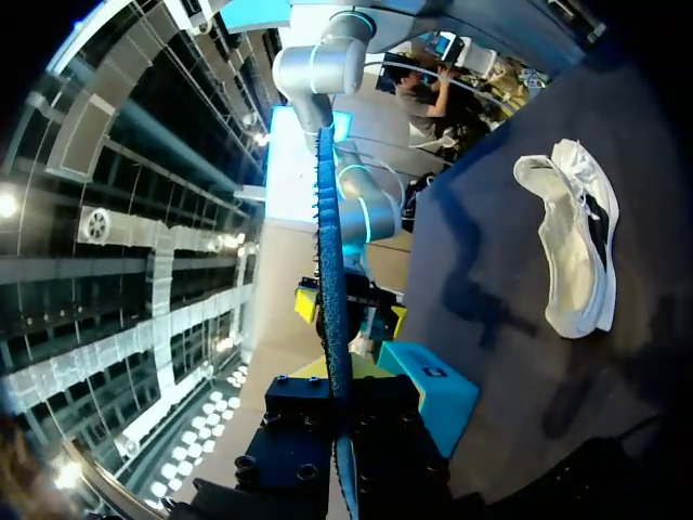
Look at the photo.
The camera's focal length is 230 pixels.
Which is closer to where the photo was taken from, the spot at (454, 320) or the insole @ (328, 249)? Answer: The insole @ (328, 249)
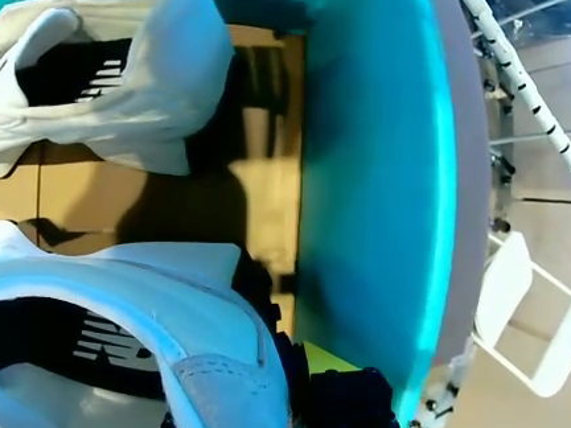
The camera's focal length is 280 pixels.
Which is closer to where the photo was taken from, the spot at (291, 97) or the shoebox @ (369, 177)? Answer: The shoebox @ (369, 177)
